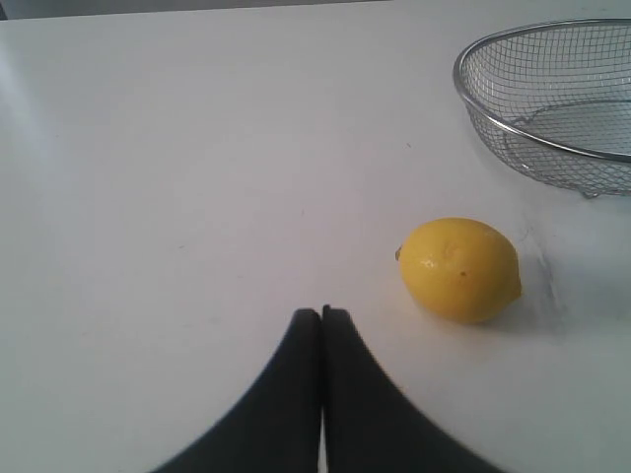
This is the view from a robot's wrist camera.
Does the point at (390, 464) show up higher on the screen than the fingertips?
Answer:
No.
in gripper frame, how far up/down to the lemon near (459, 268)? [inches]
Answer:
Shift 1.4 inches down.
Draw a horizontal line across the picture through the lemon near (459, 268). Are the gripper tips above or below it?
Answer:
In the picture, the gripper tips are below the lemon near (459, 268).
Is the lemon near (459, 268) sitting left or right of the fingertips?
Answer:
Right, that's it.
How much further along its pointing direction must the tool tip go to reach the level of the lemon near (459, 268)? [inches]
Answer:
Roughly 4.4 inches ahead of the tips.
